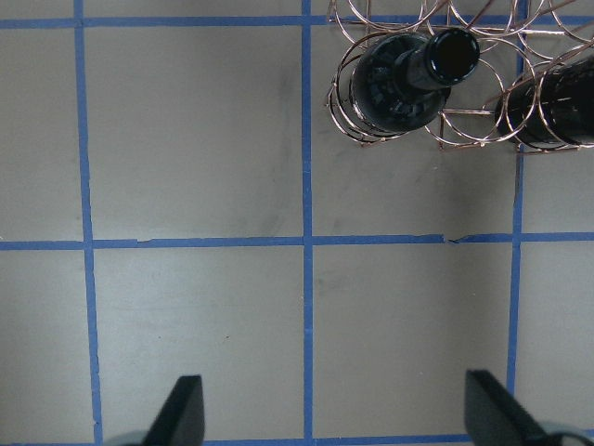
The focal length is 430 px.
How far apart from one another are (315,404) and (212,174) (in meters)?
0.289

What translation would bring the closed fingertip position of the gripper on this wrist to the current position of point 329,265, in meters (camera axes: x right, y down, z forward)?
(0.019, -0.009, 0.324)

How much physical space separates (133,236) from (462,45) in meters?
0.388

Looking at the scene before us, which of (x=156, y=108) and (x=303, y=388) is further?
(x=303, y=388)

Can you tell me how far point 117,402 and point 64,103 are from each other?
340 mm

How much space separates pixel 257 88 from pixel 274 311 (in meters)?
0.248

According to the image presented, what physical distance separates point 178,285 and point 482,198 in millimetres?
354

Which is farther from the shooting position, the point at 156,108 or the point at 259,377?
the point at 259,377

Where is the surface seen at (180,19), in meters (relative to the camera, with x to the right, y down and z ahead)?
(-0.130, -0.213, 0.455)

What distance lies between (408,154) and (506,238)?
14.7cm

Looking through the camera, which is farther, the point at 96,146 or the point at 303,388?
the point at 303,388

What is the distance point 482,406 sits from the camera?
13.2cm

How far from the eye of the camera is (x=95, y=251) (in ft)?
1.563

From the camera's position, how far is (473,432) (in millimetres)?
138

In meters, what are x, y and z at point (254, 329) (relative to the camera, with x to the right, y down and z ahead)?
(-0.054, 0.124, 0.489)

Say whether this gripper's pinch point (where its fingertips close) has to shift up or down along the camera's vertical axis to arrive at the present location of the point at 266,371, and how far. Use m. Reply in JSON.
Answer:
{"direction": "down", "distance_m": 0.113}

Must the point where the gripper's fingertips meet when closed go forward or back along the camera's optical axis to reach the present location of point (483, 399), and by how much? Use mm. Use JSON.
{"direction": "back", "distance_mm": 29}

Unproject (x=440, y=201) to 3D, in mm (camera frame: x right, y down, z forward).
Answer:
(154, -21, 479)

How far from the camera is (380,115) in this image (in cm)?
31.0

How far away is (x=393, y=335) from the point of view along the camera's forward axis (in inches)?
19.41

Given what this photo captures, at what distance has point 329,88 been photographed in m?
0.464

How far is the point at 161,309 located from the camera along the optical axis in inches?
19.06

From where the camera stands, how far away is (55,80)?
0.458 m

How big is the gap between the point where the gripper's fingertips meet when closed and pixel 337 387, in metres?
0.364

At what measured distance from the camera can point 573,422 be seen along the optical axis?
508mm
